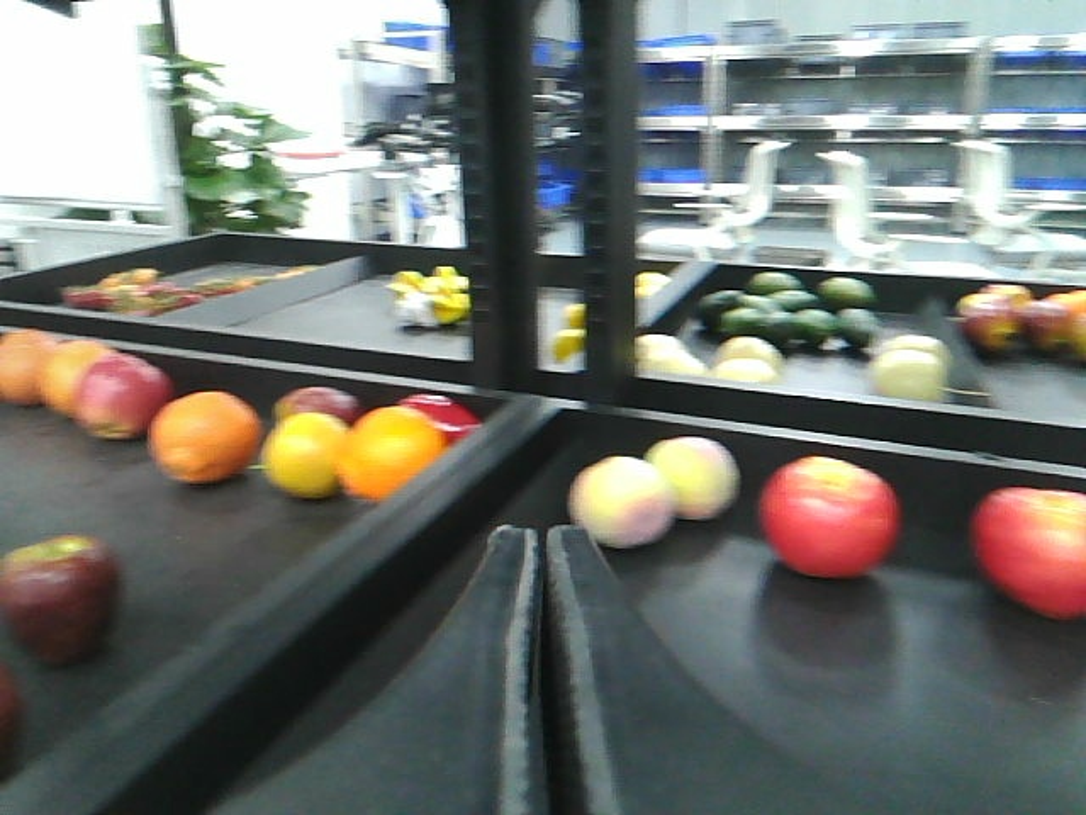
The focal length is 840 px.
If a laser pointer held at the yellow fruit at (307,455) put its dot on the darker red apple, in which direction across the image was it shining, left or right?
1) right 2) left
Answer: 2)
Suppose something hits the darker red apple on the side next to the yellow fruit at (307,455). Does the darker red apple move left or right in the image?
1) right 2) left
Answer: 2)
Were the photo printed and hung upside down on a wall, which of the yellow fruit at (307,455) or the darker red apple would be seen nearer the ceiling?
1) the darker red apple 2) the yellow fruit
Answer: 1)
